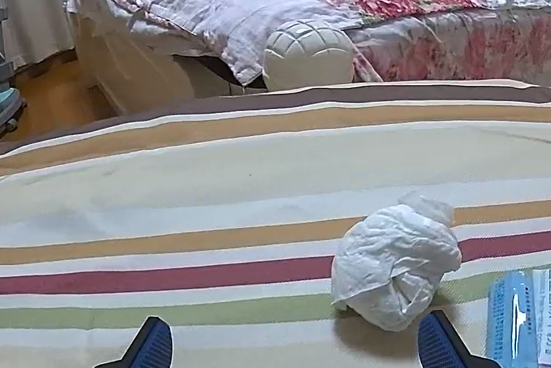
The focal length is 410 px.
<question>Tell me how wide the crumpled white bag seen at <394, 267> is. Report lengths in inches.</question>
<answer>2.0 inches</answer>
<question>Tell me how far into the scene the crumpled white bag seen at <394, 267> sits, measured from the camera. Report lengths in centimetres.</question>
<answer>13.1 centimetres</answer>
